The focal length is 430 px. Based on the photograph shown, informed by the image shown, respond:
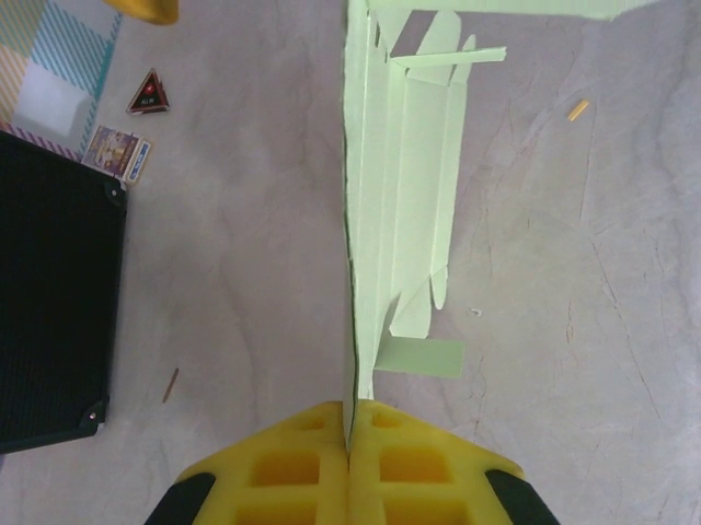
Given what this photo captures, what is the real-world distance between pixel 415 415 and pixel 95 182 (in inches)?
16.86

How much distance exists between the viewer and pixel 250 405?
424mm

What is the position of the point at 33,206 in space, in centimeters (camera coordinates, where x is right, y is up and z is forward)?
(-30.4, 5.7, 41.5)

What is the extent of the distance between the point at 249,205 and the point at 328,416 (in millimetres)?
409

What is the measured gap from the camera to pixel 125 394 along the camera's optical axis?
0.486 metres

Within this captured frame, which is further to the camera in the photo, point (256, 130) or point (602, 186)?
point (256, 130)

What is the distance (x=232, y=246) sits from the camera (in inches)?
18.39

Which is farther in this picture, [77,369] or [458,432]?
[77,369]

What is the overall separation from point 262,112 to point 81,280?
271mm

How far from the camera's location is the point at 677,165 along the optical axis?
1.070 feet

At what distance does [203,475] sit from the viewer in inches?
2.47

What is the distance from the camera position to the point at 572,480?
0.314m

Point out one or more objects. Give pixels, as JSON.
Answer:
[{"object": "paper box", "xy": [411, 186]}]

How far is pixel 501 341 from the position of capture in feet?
1.149

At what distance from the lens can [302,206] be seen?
17.46 inches

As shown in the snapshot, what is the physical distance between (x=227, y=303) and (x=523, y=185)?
0.311m

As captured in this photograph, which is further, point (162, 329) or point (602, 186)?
point (162, 329)

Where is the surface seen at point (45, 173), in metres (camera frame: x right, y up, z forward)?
(-0.303, 0.092, 0.431)
